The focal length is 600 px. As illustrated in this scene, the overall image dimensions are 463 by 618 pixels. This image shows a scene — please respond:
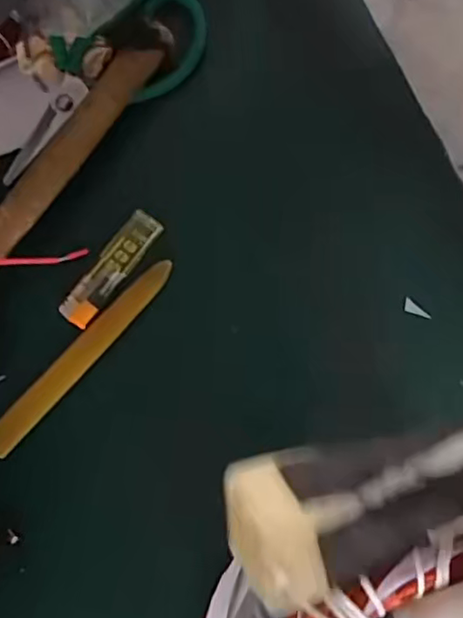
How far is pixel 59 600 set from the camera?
36.1 centimetres

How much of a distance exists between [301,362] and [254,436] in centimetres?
6.1

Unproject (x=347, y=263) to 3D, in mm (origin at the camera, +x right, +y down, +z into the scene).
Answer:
(76, -29, 395)

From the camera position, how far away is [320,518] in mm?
148

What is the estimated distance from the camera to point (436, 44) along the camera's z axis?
1.339 m

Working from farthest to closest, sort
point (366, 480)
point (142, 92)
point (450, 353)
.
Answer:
point (142, 92), point (450, 353), point (366, 480)

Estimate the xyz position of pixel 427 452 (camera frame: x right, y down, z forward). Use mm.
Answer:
(55, 40, 166)

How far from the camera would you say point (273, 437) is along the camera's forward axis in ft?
1.349

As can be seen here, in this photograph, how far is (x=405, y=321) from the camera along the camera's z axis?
39.4 centimetres

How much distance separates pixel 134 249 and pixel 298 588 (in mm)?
288

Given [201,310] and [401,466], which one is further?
[201,310]

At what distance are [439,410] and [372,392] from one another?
44 mm

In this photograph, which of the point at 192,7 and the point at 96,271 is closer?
the point at 96,271

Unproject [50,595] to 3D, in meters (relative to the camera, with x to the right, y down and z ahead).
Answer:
(-0.110, 0.175, 0.360)

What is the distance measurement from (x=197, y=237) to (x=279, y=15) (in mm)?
196

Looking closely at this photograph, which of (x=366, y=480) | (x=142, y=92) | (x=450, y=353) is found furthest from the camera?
(x=142, y=92)

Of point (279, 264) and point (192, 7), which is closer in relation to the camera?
point (279, 264)

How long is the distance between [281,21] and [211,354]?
0.259 meters

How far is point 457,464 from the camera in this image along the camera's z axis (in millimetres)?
167

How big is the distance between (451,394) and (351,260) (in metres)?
0.107

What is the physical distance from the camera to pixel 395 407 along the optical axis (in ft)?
1.296

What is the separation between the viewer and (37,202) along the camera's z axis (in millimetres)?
391

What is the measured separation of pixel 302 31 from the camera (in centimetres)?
47.1
